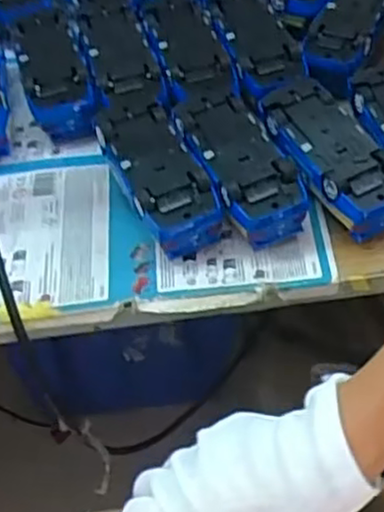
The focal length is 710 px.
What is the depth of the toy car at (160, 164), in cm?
49.3
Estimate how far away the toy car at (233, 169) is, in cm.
49.2
